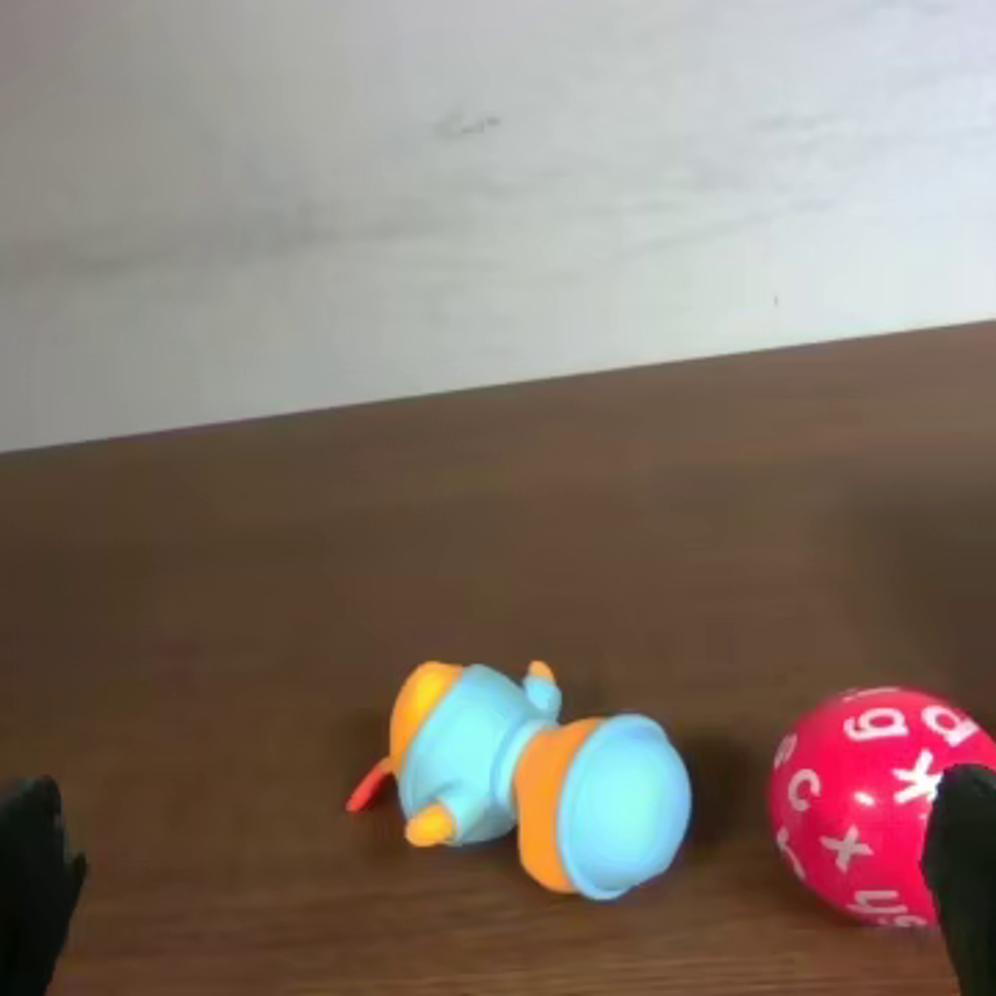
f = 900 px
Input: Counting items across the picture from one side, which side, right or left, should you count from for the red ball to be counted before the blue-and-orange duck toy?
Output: Right
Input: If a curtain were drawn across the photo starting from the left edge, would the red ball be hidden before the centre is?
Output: No
